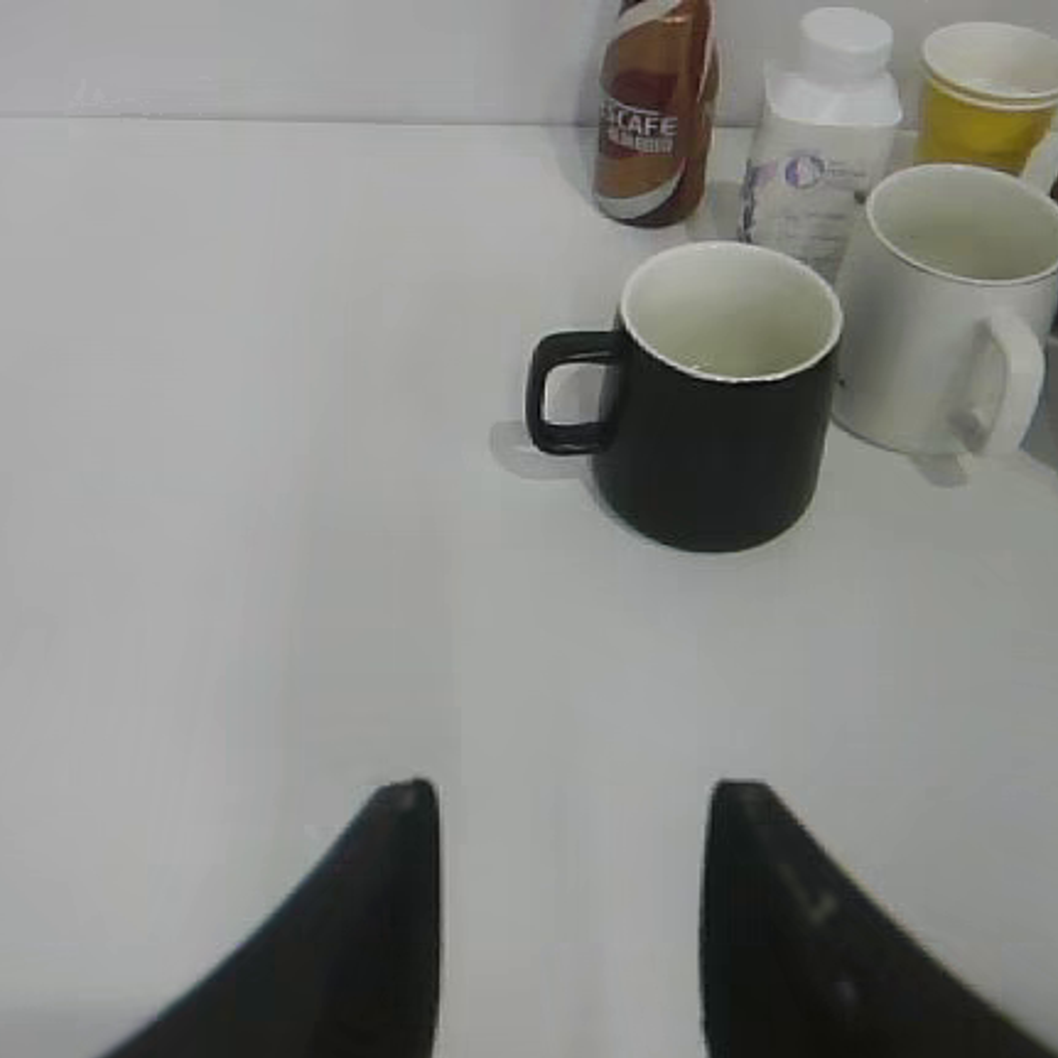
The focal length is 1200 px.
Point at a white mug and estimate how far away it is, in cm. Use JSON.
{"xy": [924, 374], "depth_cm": 47.4}
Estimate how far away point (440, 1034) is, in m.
0.339
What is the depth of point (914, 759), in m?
0.403
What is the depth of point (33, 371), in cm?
52.2
